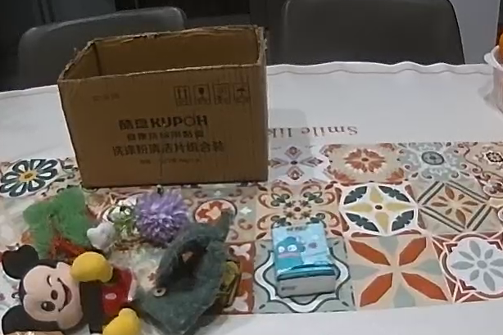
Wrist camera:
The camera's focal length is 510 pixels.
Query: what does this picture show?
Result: A table with an open cardboard box, a mouse plush and a few other small items on a patterned tablecloth.
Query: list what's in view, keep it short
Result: cardboard box, mouse plush, purple flower-like ball, green fuzzy items, blue pack, patterned tablecloth, chairs
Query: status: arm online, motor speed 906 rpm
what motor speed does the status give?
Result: The motor speed is 906 rpm.
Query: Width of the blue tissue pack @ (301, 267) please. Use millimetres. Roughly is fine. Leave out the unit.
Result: 60
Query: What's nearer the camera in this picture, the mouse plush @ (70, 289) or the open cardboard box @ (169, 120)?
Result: mouse plush
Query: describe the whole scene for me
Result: An open cardboard box stands on a table covered with a colorful tile-patterned cloth. In front of it are a winking mouse plush, a purple flower-like ball, some green fuzzy items and a small blue pack. Dark chairs are behind the table.
